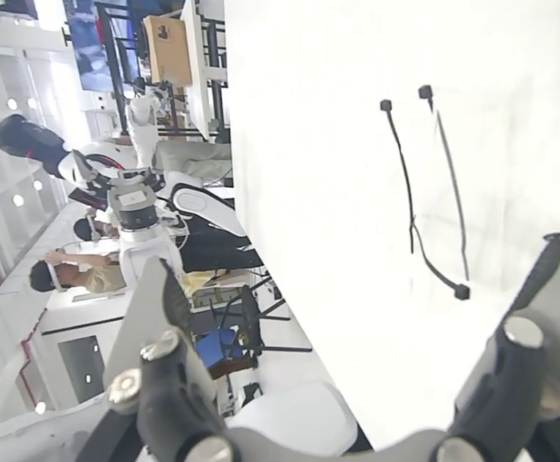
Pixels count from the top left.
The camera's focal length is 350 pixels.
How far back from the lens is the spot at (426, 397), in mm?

197 millimetres

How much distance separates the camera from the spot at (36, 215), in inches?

234.4 inches

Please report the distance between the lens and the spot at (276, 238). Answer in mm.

513 millimetres

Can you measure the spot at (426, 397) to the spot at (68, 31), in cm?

563.2 centimetres

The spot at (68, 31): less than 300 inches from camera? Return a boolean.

true

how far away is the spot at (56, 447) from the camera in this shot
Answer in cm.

61.2 centimetres

